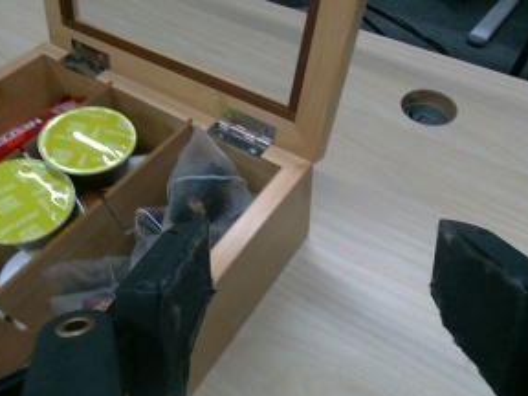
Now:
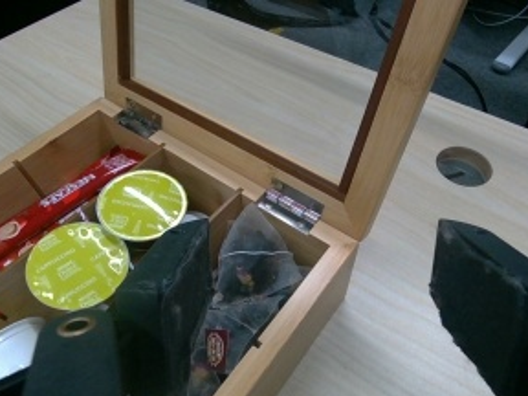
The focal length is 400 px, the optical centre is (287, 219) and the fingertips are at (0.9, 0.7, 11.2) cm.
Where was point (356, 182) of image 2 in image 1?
[304, 98]
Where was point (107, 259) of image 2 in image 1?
[49, 194]
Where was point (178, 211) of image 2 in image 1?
[127, 145]
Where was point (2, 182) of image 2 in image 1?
out of view
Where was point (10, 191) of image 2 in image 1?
out of view
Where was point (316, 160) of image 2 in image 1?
[265, 82]
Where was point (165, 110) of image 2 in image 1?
[112, 48]
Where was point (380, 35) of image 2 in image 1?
out of view
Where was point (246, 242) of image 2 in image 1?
[197, 170]
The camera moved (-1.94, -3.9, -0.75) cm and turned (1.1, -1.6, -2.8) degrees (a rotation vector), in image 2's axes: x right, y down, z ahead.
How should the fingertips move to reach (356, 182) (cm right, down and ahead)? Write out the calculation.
Match in image 1: (304, 98)
Lens distortion: small
With the camera's turn undone = (304, 98) rotated by (-1.1, 1.6, 2.8) degrees = (321, 107)
Shift in y = 107 - 182 = -75 px
Pixels from centre = 107 - 219 = -112 px
Depth = (focal length * move down - pixels from centre * move ahead) / shift = (400 * (-3.9) - (-112) * (-0.75)) / (-75) = (-1560 - 84) / (-75) = -1644 / (-75) = 21.9 cm
Right of the camera = (x - centre x) * depth / focal length = (356 - 287) * 21.9 / 400 = 3.8 cm
Down from the camera = (y - centre y) * depth / focal length = (182 - 219) * 21.9 / 400 = -2.0 cm
From the fingertips = (right, down, depth) - fingertips = (3.8, -2.0, 21.9) - (0.9, 0.7, 11.2) = (2.9, -2.7, 10.7) cm
Would closing now pinch that exact spot? no
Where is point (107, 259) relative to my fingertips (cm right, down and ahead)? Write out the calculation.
Match in image 1: (49, 194)
Lens distortion: small
With the camera's turn undone = (49, 194) rotated by (-1.1, 1.6, 2.8) degrees = (65, 191)
Shift in y = 191 - 259 = -68 px
Pixels from centre = 191 - 219 = -28 px
Depth = (focal length * move down - pixels from centre * move ahead) / shift = (400 * (-3.9) - (-28) * (-0.75)) / (-68) = (-1560 - 21) / (-68) = -1581 / (-68) = 23.2 cm
Right of the camera = (x - centre x) * depth / focal length = (107 - 287) * 23.2 / 400 = -10.4 cm
Down from the camera = (y - centre y) * depth / focal length = (259 - 219) * 23.2 / 400 = 2.3 cm
From the fingertips = (right, down, depth) - fingertips = (-10.4, 2.3, 23.2) - (0.9, 0.7, 11.2) = (-11.3, 1.6, 12.0) cm
Would closing now pinch that exact spot? no
